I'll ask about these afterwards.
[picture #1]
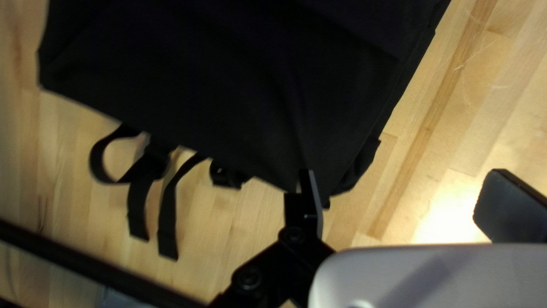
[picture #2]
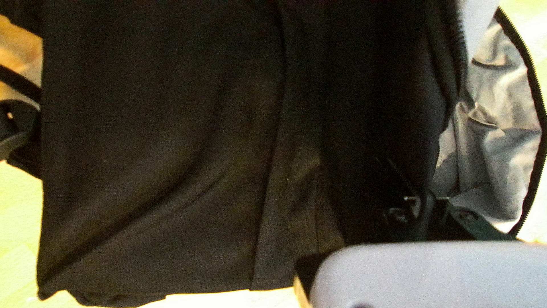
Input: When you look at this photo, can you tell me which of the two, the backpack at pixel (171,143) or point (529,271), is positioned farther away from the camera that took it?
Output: backpack at pixel (171,143)
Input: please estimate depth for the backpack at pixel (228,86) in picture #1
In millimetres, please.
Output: 286
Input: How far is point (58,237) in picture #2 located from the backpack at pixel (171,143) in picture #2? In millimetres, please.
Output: 85
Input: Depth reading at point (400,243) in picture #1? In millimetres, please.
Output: 335
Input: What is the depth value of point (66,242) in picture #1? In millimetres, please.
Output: 442
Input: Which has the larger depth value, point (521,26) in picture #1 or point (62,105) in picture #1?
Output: point (62,105) in picture #1
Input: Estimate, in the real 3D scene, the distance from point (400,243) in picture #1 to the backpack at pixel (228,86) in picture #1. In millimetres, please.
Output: 253
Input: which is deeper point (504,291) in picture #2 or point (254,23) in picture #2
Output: point (254,23) in picture #2
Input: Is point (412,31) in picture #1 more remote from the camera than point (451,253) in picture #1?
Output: Yes.
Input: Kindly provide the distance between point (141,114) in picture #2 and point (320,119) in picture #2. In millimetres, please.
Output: 124
